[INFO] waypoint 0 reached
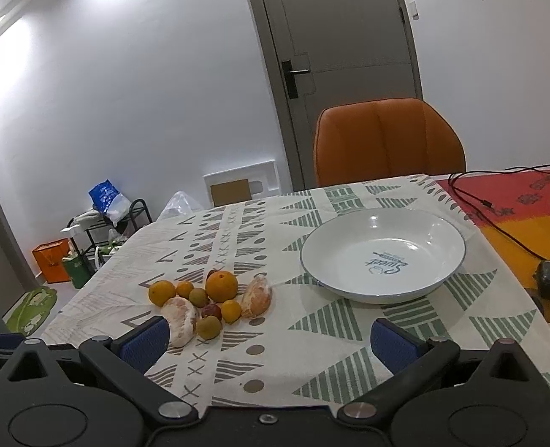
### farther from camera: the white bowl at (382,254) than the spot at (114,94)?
no

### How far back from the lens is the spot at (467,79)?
108.7 centimetres

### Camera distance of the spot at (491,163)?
108.2 centimetres

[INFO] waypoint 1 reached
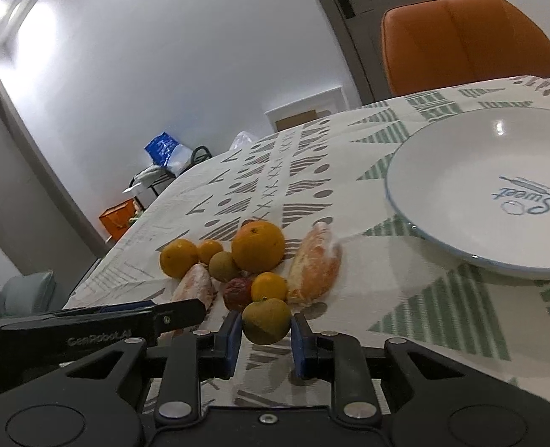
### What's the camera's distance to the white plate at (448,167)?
22.9 centimetres

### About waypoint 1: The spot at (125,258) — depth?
38.8 centimetres

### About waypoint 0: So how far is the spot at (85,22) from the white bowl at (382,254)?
229.3 centimetres

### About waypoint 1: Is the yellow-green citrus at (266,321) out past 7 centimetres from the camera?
yes

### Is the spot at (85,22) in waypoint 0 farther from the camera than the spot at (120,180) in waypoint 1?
no

